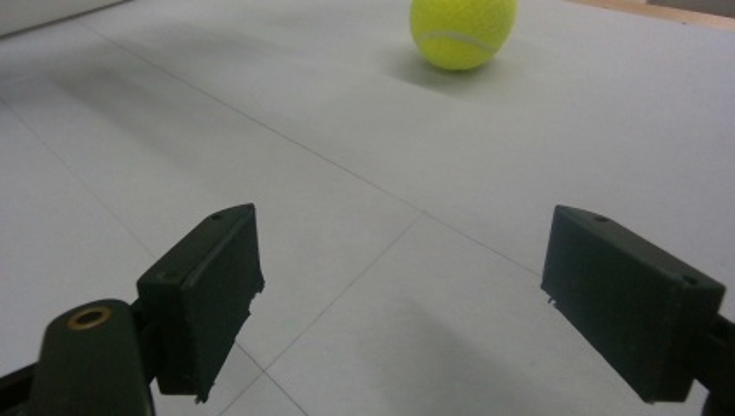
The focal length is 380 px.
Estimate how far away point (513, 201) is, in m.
0.17
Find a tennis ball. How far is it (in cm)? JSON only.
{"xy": [460, 28], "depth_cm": 21.8}
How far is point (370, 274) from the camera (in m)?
0.15
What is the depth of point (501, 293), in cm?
14.2
